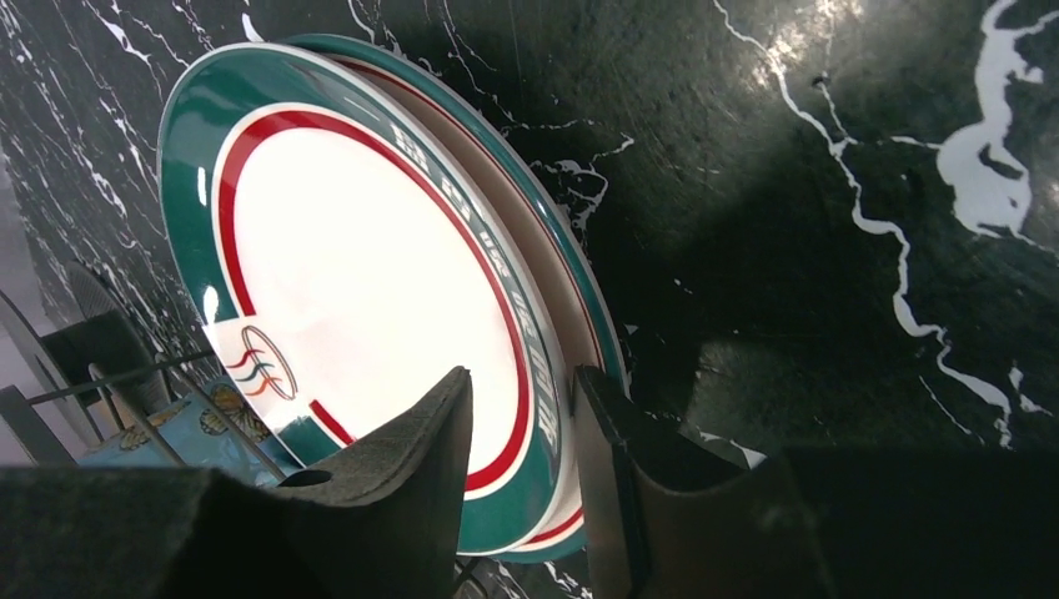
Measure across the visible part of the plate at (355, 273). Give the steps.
Real span ≈ 17.8 cm
Opposite edges: (207, 54), (523, 542)
Apparent span = √((523 − 207)² + (542 − 54)²) = 581 px
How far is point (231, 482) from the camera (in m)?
0.04
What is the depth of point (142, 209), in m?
0.35
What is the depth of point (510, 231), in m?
0.13
